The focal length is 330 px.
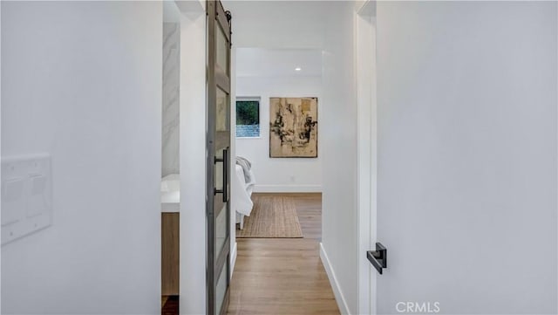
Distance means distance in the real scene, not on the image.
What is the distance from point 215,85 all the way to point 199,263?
3.47ft

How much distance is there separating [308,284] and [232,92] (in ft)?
6.17

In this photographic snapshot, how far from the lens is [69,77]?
2.13 feet

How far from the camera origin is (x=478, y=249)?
62cm

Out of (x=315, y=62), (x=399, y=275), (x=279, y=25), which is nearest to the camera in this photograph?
(x=399, y=275)

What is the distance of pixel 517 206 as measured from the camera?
21.2 inches

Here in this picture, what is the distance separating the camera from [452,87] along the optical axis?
0.70m

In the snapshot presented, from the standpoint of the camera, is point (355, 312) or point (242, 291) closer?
point (355, 312)

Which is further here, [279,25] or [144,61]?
[279,25]

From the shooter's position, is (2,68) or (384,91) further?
(384,91)

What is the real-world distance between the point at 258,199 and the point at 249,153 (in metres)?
1.22

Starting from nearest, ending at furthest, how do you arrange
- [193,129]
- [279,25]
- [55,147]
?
[55,147], [193,129], [279,25]

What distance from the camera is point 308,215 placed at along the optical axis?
5480 mm

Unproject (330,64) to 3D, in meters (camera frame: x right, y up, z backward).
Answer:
(0.47, 0.86, -3.00)

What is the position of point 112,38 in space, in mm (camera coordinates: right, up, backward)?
(-411, 292, -805)

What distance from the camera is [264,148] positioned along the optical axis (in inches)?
298

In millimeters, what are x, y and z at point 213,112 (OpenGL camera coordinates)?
(-365, 246, -1811)

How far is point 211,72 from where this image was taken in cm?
179

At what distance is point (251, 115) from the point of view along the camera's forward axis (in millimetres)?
7500

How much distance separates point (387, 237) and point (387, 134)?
33 centimetres

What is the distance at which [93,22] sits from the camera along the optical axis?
73cm

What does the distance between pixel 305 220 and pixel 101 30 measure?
15.3 feet

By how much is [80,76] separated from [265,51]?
456cm
